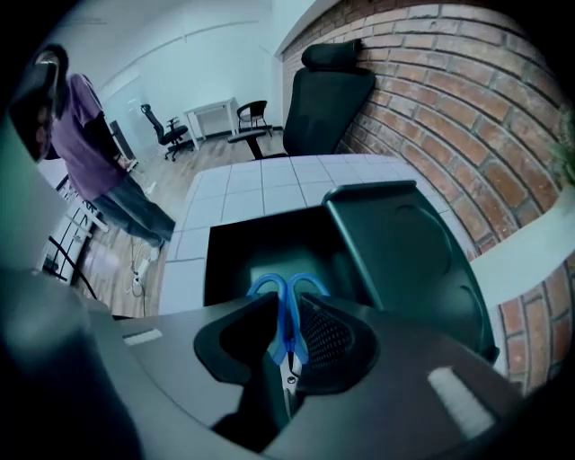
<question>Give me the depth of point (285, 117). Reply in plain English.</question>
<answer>It's about 2052 mm away.</answer>
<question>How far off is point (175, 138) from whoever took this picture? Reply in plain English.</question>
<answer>Somewhere near 1808 mm.</answer>
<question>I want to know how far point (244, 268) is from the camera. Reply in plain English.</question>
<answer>Roughly 155 mm.</answer>
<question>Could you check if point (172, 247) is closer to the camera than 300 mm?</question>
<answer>yes</answer>
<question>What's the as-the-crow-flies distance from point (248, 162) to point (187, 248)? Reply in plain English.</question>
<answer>roughly 224 mm</answer>
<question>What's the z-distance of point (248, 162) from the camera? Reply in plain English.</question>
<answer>That's 289 mm.</answer>
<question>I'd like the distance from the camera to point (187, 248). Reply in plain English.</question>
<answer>Around 169 mm.</answer>
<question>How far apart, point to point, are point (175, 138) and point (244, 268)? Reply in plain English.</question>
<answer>It's about 3128 mm.</answer>
